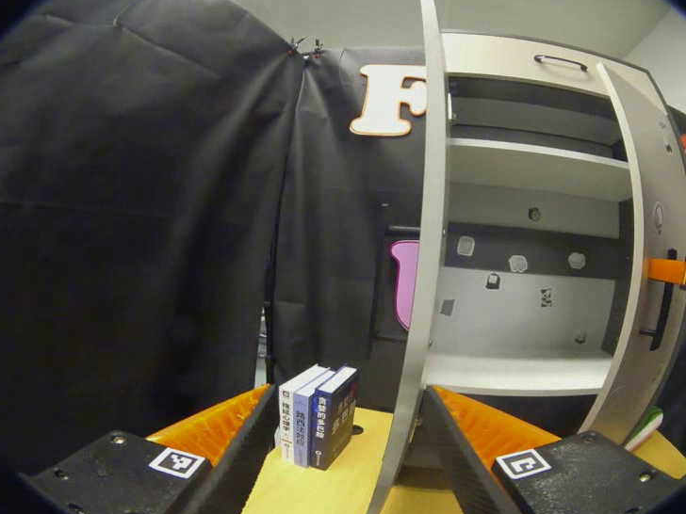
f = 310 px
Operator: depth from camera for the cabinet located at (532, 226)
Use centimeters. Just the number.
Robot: 61.2
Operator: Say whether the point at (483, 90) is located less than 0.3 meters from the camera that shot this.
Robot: no
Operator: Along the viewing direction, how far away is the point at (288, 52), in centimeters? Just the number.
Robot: 72.7
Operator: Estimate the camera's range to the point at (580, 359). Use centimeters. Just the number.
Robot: 47.4
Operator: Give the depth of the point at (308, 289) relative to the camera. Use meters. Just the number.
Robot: 0.819
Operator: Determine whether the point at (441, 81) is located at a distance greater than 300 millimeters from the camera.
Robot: no
